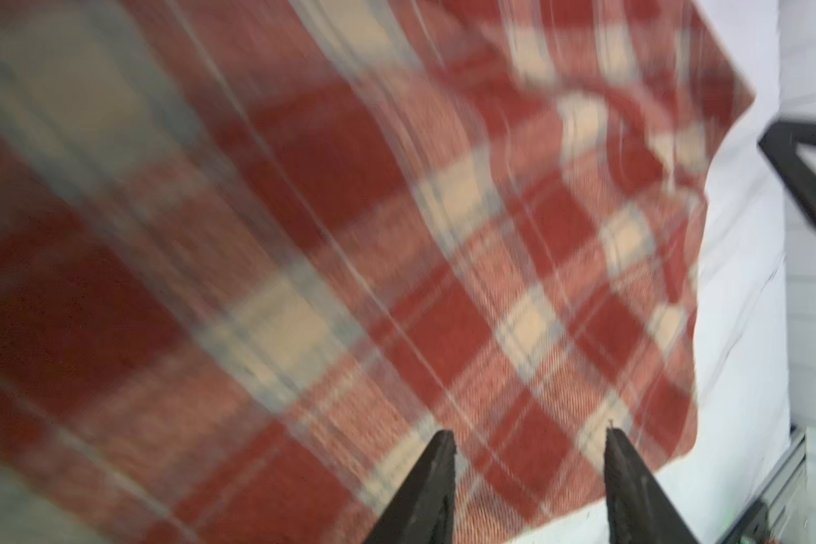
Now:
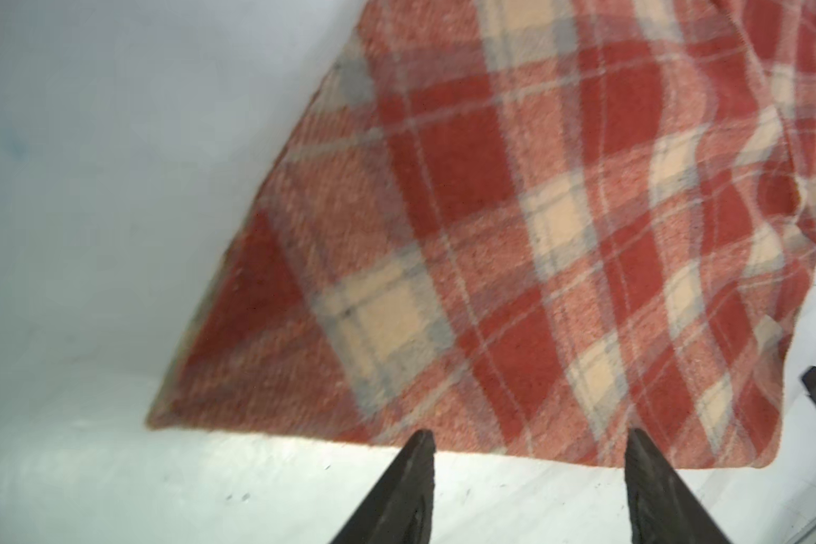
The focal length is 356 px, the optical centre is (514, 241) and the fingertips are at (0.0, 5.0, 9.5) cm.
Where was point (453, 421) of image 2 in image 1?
out of view
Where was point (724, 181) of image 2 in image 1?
[546, 187]
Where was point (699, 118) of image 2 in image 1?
[464, 143]
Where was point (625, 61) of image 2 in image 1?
[301, 119]
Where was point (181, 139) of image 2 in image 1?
out of view
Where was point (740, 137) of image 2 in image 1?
[548, 132]
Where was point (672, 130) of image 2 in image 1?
[427, 170]
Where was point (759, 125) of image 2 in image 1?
[566, 115]
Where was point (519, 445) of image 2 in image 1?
out of view
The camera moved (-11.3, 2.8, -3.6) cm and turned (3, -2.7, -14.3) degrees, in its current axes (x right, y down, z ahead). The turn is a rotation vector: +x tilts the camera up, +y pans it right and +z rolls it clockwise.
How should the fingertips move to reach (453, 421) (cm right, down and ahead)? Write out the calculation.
Match in image 1: out of view, so can't triangulate
Depth by eye ≈ 15.0 cm
Right of the camera ≈ -2.6 cm
Down from the camera ≈ 7.1 cm
Offset = (right, down, depth) - fingertips = (-2.6, 7.1, 15.0) - (0.0, 5.0, 9.5) = (-2.6, 2.1, 5.5) cm
If I closed now, would that point be between the fingertips? no
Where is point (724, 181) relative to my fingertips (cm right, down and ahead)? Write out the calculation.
Match in image 1: (546, 187)
Lens distortion: small
Without the rotation = (546, 187) rotated by (-3, 2.7, 14.3) degrees = (573, 217)
Disparity in x = 573 - 724 = -151 px
Pixels from centre = 573 - 514 = 59 px
Depth = (focal length * move right - pixels from centre * move ahead) / disparity = (356 * (-11.3) - 59 * (-3.6)) / (-151) = (-4022.8 - (-212.4)) / (-151) = -3810.4 / (-151) = 25.2 cm
Right of the camera ≈ 14.9 cm
Down from the camera ≈ -4.0 cm
Offset = (right, down, depth) - fingertips = (14.9, -4.0, 25.2) - (0.0, 5.0, 9.5) = (14.9, -9.0, 15.7) cm
If I closed now, would that point be between the fingertips? no
